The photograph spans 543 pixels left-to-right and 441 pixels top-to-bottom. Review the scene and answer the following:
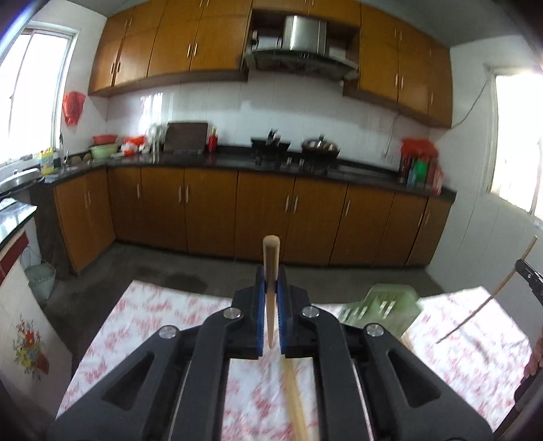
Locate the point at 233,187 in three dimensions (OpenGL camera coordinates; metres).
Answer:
(-0.240, 0.220, -1.338)

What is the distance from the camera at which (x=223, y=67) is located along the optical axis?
1176mm

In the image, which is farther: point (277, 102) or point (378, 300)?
point (277, 102)

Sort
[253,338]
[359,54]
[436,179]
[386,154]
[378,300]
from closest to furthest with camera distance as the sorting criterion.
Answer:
[253,338], [378,300], [359,54], [436,179], [386,154]

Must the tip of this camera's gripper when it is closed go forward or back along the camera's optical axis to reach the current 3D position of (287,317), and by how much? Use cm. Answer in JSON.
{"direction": "back", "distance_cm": 5.4}

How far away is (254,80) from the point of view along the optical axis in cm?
152.8

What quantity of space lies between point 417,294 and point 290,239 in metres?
1.166

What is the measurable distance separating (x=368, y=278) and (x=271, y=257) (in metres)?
1.679

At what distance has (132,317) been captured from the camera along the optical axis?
1.045 feet

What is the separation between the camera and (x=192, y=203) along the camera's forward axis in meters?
1.373

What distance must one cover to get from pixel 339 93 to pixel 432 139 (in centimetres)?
115.0

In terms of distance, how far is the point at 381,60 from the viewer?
1113mm

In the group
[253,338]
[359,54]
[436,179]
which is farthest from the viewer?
[436,179]

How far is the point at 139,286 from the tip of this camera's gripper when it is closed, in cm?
42.5

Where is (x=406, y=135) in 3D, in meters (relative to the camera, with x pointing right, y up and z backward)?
(1.396, 0.879, -1.675)

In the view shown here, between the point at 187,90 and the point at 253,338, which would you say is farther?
the point at 187,90

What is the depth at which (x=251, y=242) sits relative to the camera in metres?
1.494

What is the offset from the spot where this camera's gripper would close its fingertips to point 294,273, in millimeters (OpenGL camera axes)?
(183, -354, -1398)

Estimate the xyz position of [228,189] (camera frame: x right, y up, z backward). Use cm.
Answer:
(-27.7, 20.8, -134.2)

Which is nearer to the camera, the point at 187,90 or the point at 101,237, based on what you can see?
the point at 101,237

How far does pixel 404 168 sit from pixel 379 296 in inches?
74.70

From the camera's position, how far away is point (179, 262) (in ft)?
4.855

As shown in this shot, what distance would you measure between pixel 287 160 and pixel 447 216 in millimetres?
1564

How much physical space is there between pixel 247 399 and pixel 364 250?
1.526m

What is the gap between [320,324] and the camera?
0.070m

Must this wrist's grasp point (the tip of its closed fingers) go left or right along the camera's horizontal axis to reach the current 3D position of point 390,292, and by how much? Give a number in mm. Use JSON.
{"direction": "right", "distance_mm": 197}

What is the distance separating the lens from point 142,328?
30.3 cm
